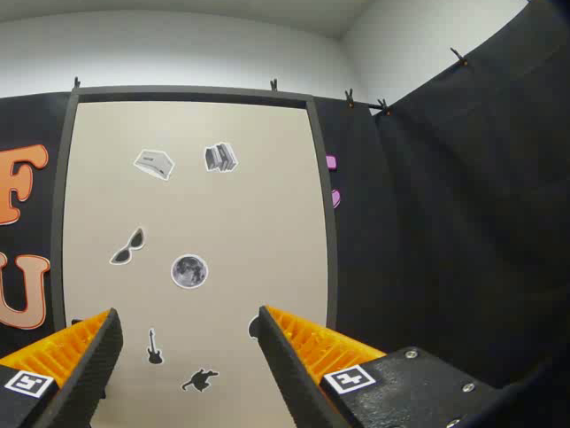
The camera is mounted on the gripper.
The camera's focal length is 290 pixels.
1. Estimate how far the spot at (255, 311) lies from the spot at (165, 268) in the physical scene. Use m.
approximately 0.134 meters
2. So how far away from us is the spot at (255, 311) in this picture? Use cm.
approximately 36.7 centimeters
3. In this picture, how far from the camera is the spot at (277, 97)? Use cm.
approximately 43.7 centimeters
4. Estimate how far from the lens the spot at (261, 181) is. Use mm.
approximately 401 millimeters
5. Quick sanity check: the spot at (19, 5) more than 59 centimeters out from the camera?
yes
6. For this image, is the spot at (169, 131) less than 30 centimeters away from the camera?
no
